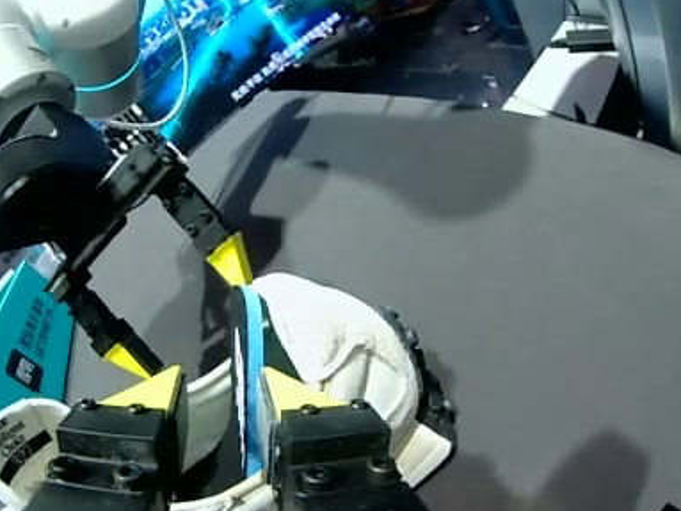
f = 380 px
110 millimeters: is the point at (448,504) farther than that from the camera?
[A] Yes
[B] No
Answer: [A]
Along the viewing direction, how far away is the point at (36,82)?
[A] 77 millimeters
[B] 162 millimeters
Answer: [B]
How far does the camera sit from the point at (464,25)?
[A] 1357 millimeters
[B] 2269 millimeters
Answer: [B]
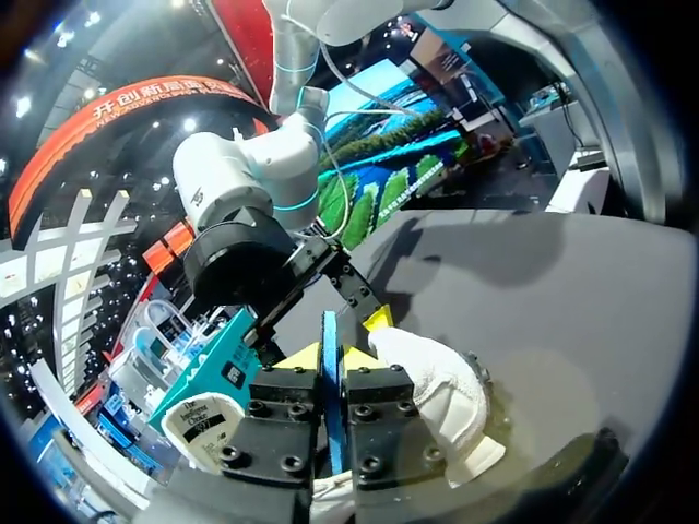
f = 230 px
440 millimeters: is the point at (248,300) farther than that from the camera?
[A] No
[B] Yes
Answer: [A]
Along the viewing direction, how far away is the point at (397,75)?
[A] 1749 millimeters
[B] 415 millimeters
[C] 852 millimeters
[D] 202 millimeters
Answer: [A]
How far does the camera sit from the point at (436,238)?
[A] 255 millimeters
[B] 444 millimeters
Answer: [B]
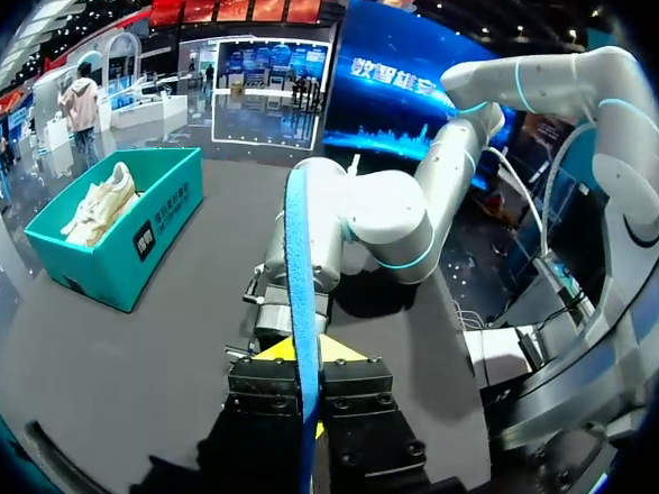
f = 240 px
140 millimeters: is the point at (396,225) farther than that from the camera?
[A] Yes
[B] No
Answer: [A]
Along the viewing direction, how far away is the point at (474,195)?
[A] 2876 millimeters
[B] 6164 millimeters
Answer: [A]
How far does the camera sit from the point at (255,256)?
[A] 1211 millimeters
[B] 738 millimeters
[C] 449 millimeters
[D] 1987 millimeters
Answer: [C]
